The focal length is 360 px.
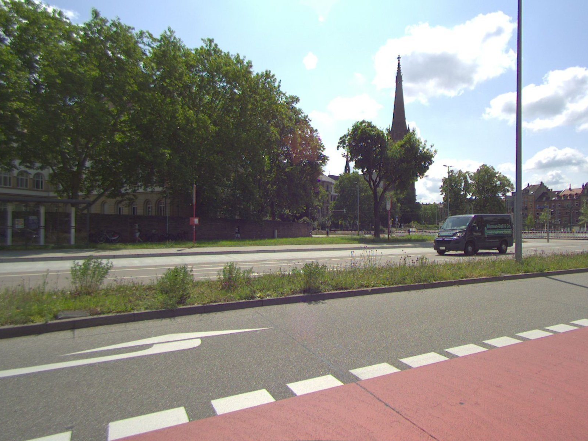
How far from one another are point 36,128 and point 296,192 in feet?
87.9

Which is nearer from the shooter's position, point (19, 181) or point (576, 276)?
point (576, 276)

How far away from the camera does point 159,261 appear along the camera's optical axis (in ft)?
50.4

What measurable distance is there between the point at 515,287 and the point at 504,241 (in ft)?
45.6

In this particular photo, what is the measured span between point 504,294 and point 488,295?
0.33 meters

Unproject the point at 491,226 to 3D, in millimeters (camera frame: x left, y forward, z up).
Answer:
(-11010, 19453, -309)

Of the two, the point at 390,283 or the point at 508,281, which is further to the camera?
the point at 508,281

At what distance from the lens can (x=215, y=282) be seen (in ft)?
24.1

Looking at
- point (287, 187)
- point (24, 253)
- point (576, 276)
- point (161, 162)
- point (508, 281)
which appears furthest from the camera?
point (287, 187)

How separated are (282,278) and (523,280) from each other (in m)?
6.25

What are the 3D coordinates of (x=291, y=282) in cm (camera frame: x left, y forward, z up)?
(5, 755, -124)

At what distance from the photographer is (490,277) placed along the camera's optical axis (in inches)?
363

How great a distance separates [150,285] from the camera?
7.39 m

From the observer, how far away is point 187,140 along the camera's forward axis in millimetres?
29667

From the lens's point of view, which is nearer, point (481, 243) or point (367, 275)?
point (367, 275)

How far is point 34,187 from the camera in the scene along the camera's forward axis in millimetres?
59828

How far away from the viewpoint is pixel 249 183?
3930cm

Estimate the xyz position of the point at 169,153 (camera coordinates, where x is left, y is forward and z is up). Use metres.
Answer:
(9.20, 27.51, 4.76)

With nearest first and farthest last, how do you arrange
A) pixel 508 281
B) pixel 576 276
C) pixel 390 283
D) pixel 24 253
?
pixel 390 283 < pixel 508 281 < pixel 576 276 < pixel 24 253

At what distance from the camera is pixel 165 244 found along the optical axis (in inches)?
835

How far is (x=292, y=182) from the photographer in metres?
42.6

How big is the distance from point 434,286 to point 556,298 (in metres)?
2.35

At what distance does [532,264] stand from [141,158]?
29007 mm
